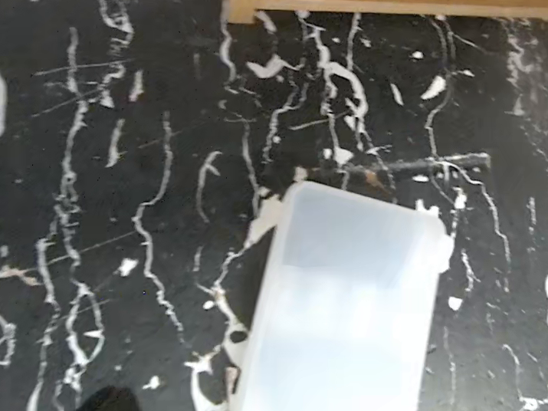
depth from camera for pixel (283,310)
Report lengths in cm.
20.6
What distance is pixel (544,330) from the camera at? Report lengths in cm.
23.8
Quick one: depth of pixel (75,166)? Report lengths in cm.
22.5
